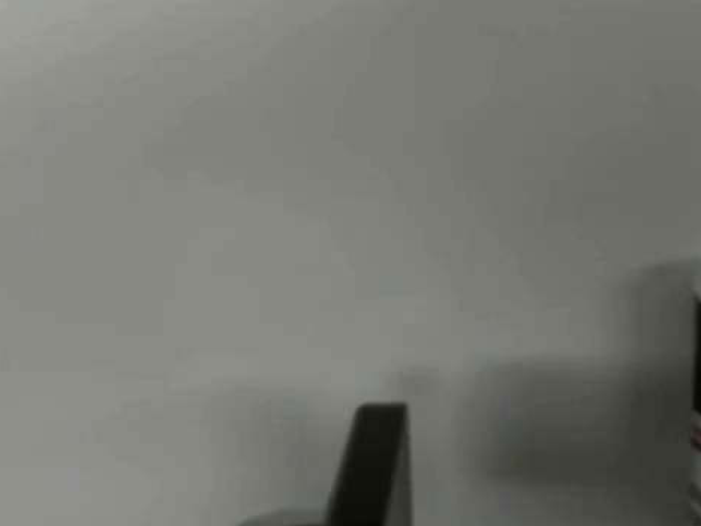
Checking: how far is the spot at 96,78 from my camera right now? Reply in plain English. The spot at 96,78 appears at a camera distance of 17.4 cm.
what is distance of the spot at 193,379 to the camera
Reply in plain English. In camera coordinates, the spot at 193,379 has a depth of 18.5 cm.
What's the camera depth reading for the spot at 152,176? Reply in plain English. The depth of the spot at 152,176 is 17.7 cm.
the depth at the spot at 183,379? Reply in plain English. The distance between the lens and the spot at 183,379 is 18.5 cm.
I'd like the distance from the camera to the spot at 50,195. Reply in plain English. The spot at 50,195 appears at a camera distance of 18.0 cm.
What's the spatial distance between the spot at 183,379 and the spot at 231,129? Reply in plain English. The actual distance between the spot at 183,379 and the spot at 231,129 is close to 4.2 cm.
